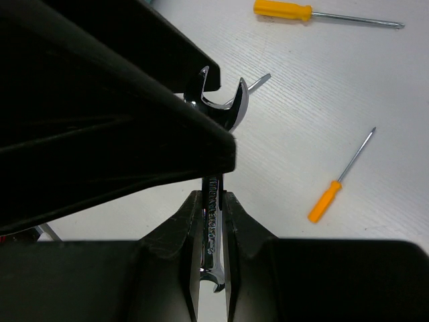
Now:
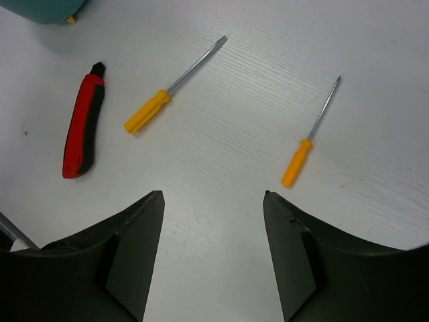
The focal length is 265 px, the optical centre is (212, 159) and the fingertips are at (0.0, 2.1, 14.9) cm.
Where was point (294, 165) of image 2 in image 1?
[322, 203]
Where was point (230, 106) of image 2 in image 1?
[267, 139]
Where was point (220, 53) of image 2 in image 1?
[263, 88]
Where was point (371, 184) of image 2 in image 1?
[392, 230]
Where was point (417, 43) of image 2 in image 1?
out of view
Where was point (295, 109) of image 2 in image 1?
[328, 150]
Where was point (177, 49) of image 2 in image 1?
[222, 78]
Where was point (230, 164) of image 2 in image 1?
[260, 192]
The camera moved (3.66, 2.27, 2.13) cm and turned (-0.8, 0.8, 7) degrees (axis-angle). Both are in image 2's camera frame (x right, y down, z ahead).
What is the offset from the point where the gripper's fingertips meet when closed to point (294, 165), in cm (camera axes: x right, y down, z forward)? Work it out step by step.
In image 1: (322, 203)
Lens distortion: small
Without the rotation = (322, 203) rotated by (0.8, -0.8, -7) degrees = (322, 186)
Shift in x = 322 - 294 = 28 px
Pixels from centre = 322 - 212 = 110 px
Depth = (focal length * move right - pixels from centre * move ahead) / shift = (265 * 3.66 - 110 * 2.13) / 28 = (969.9 - 234.3) / 28 = 735.6 / 28 = 26.3 cm
Right of the camera = (x - centre x) * depth / focal length = (294 - 212) * 26.3 / 265 = 8.1 cm
Down from the camera = (y - centre y) * depth / focal length = (165 - 159) * 26.3 / 265 = 0.6 cm
Offset = (right, down, depth) - fingertips = (8.1, 0.6, 26.3) - (0.0, 2.1, 14.9) = (8.1, -1.5, 11.4) cm
Between the fingers? no
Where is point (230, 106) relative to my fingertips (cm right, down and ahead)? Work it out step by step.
In image 1: (267, 139)
Lens distortion: small
Without the rotation = (267, 139) rotated by (0.8, -0.8, -7) degrees = (260, 129)
Shift in x = 260 - 230 = 30 px
Pixels from centre = 260 - 212 = 48 px
Depth = (focal length * move right - pixels from centre * move ahead) / shift = (265 * 3.66 - 48 * 2.13) / 30 = (969.9 - 102.24) / 30 = 867.66 / 30 = 28.9 cm
Right of the camera = (x - centre x) * depth / focal length = (230 - 212) * 28.9 / 265 = 2.0 cm
Down from the camera = (y - centre y) * depth / focal length = (106 - 159) * 28.9 / 265 = -5.8 cm
Offset = (right, down, depth) - fingertips = (2.0, -5.8, 28.9) - (0.0, 2.1, 14.9) = (2.0, -7.9, 14.0) cm
Between the fingers? no
